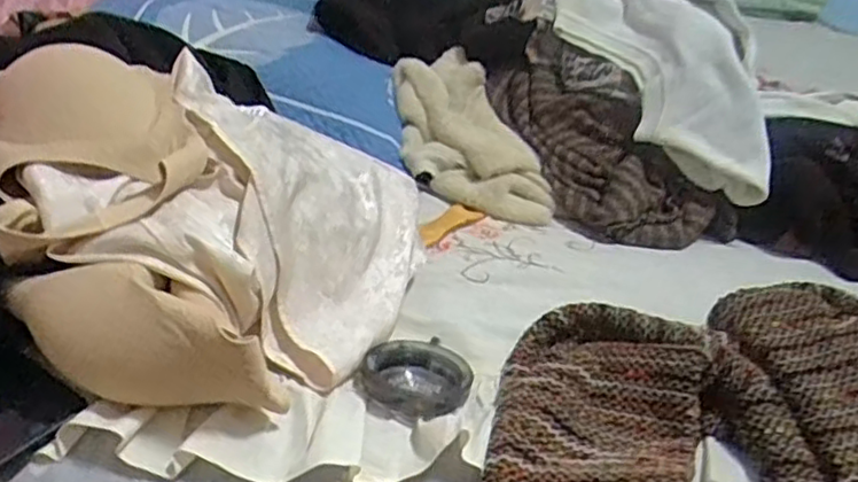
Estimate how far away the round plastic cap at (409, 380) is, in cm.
49.6
